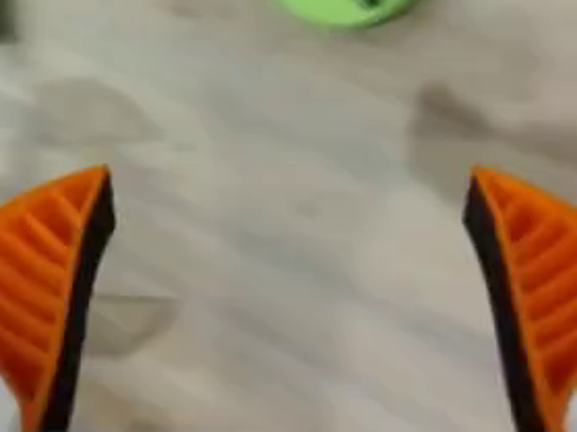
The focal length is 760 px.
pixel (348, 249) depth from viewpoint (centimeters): 41
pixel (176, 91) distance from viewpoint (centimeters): 43
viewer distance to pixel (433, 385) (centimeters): 42
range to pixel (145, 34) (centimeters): 43
